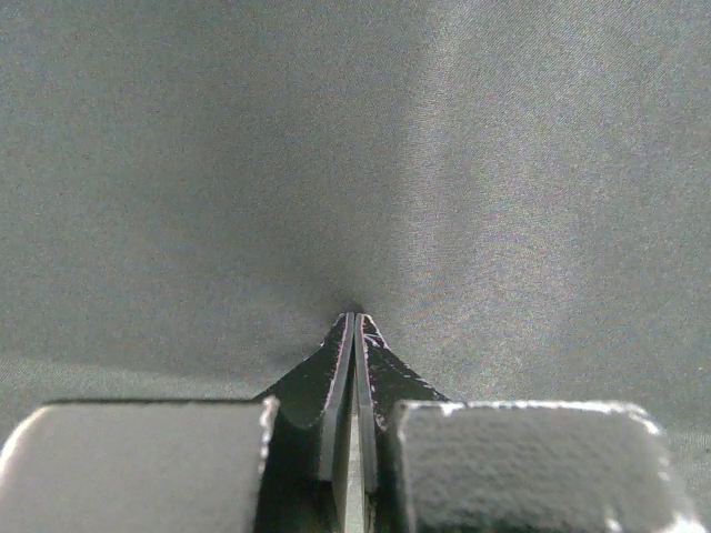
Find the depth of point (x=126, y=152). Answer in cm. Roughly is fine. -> Around 13 centimeters.
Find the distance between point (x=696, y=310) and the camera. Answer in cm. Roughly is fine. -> It's roughly 16 centimeters from the lens.
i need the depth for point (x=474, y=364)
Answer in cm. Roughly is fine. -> 16 centimeters or so.
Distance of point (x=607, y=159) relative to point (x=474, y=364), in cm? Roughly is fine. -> The distance is about 8 centimeters.
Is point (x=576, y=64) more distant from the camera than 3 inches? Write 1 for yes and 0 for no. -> 1
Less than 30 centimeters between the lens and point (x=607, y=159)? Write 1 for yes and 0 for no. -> 1
